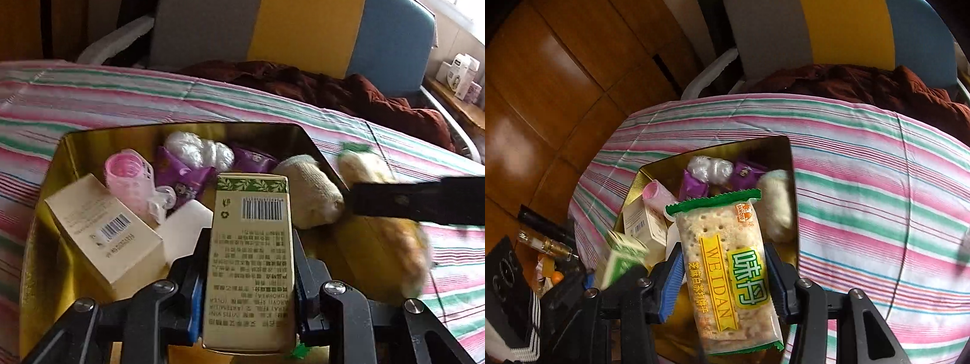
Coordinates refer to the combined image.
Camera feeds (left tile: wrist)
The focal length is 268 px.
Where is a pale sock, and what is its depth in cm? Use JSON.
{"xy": [314, 188], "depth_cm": 24.6}
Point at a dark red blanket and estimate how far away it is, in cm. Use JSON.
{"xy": [336, 88], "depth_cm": 79.1}
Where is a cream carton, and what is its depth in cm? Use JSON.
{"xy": [106, 231], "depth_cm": 16.1}
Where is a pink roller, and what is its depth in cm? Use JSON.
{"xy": [129, 177], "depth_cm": 19.3}
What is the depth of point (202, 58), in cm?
91.5
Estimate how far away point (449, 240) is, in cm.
29.8
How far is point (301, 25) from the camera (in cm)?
84.3
